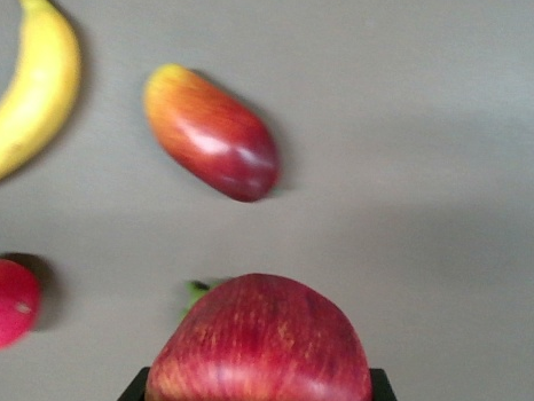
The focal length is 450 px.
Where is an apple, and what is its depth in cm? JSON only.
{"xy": [257, 394], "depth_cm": 11.7}
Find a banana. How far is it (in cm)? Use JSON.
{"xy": [30, 112], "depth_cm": 33.0}
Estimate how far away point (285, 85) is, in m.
0.36
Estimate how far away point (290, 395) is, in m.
0.12
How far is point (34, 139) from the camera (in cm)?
34.3
